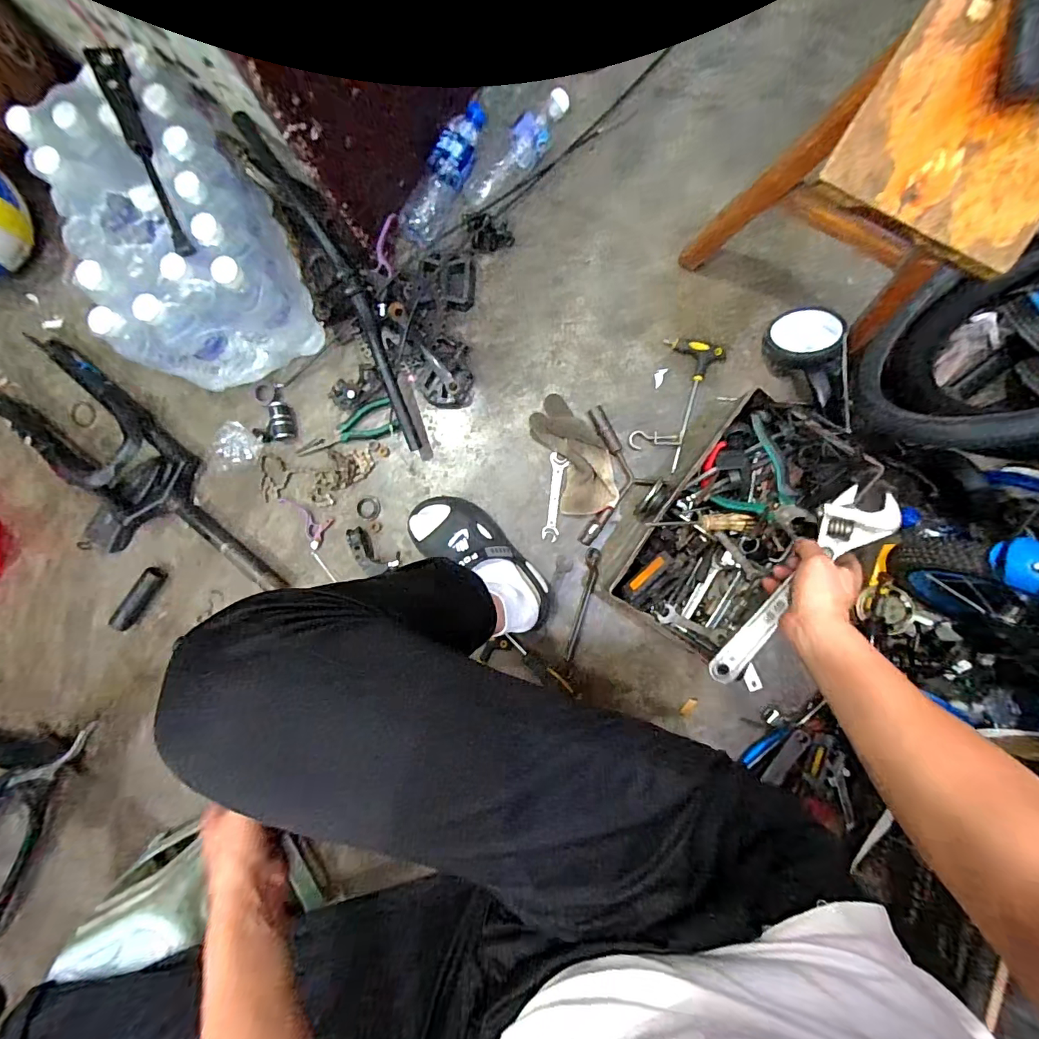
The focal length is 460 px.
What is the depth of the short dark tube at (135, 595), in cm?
79.5
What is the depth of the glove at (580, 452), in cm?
74.6
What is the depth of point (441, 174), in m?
0.72
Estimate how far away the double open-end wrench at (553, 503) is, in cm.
75.9
